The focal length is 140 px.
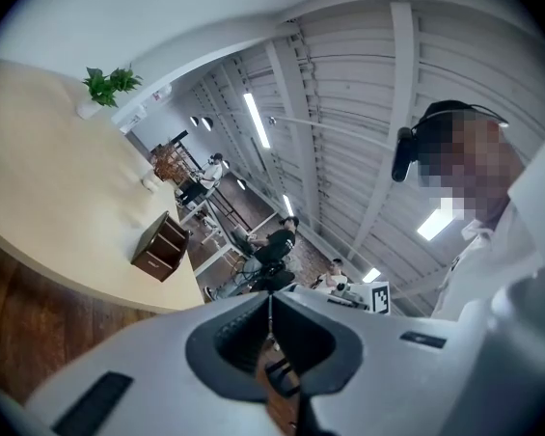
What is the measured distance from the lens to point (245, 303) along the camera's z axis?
3.10 inches

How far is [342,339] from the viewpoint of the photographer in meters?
0.05

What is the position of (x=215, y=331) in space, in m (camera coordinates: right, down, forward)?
(-0.026, 0.052, 0.054)

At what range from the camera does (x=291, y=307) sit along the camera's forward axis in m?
0.08

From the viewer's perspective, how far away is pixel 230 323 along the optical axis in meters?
0.06

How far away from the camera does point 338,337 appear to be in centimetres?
5.0

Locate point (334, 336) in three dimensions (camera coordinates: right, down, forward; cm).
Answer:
(2.8, 5.2, 5.1)

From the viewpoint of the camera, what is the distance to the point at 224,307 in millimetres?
73

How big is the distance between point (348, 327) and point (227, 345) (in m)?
0.06

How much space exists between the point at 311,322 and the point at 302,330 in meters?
0.01

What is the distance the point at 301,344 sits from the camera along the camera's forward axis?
67 millimetres

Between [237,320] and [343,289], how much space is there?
0.27m

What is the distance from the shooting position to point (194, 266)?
173.2 cm

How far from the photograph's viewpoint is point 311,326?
2.50 inches

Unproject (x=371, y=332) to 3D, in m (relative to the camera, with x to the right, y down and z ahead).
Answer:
(0.045, 0.051, 0.048)
